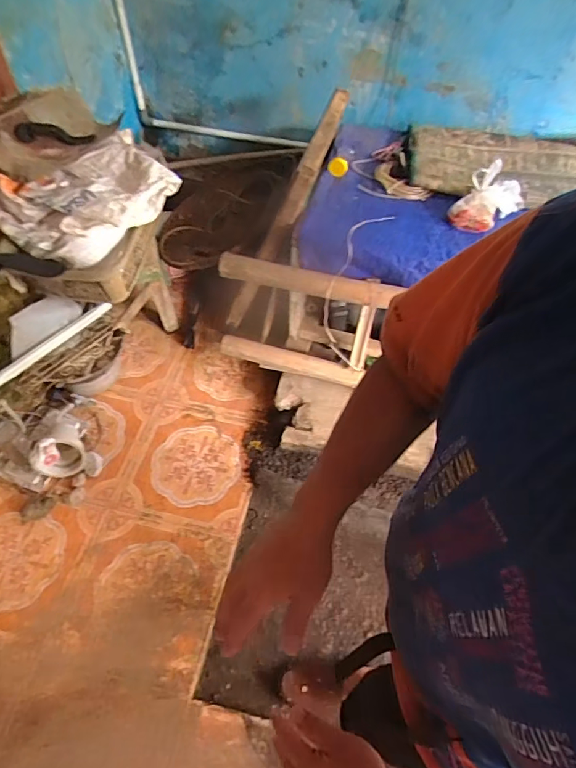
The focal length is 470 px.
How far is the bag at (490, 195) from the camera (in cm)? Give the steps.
Edges: (450, 223), (517, 180)
True size ≈ 22.2 cm
Size in pixels = √((517 − 450)² + (223 − 180)²) = 80 px
Distance = focal length × true size / size in pixels = 470 × 22.2 / 80 = 130.4 cm
